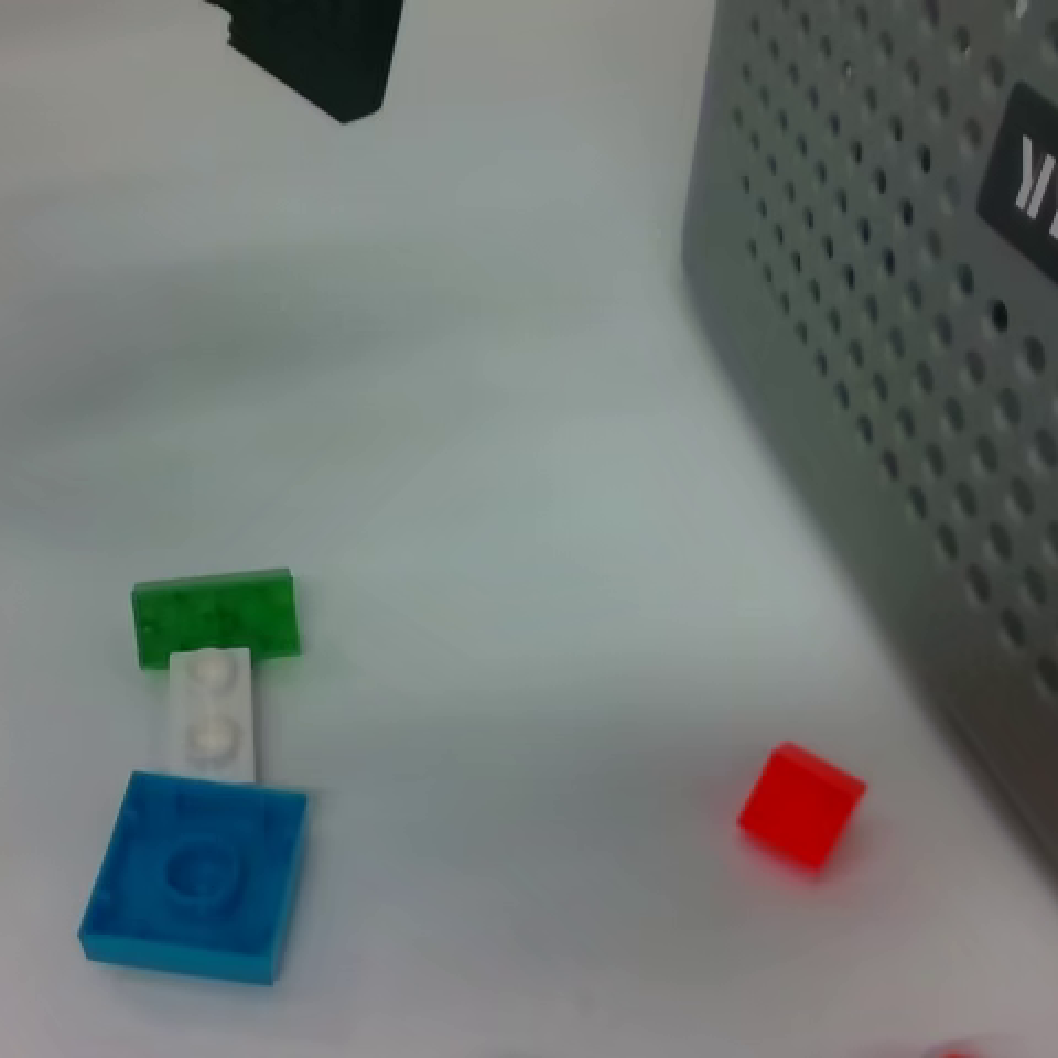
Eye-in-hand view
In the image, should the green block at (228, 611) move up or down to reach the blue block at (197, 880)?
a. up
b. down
b. down
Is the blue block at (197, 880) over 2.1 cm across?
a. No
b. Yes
b. Yes
